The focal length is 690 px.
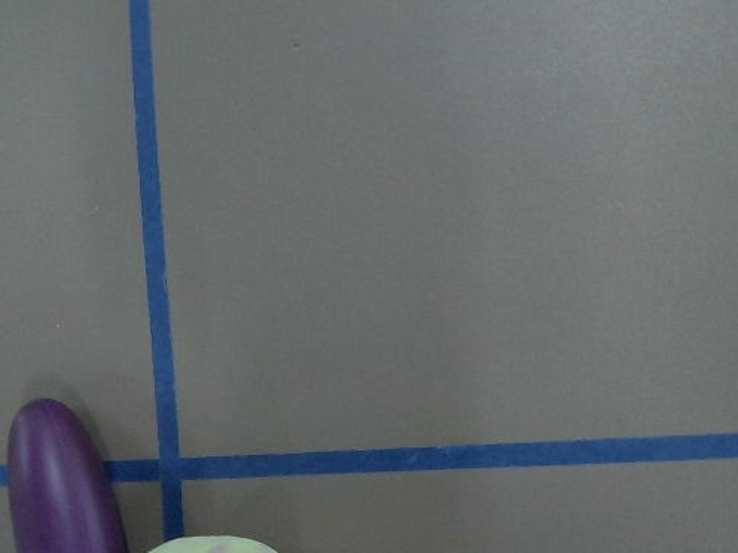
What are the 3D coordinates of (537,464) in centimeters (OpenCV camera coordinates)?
(6.7, 7.5, 27.3)

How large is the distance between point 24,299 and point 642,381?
26.8cm

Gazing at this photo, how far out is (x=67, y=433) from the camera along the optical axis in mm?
279

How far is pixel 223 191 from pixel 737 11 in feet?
0.725

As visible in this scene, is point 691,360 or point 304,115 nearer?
point 691,360

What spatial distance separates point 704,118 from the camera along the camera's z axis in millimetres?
273

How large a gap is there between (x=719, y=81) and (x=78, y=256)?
0.279m

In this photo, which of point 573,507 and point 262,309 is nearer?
point 573,507

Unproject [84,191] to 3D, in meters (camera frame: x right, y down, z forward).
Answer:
(-0.128, -0.038, 0.308)

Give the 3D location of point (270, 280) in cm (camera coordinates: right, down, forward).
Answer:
(-4.2, 0.2, 29.3)

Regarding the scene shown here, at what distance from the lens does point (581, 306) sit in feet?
0.901

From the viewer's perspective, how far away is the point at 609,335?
272mm

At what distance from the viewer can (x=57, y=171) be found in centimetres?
31.0

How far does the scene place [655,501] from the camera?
266 mm

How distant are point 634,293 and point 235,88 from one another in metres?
0.188

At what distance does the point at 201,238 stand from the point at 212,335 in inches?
1.67

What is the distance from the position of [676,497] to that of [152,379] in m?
0.220

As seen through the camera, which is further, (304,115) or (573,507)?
(304,115)

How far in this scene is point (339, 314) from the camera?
0.945 ft

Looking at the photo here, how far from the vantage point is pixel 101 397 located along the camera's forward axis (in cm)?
30.1

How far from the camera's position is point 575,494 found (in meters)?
0.270
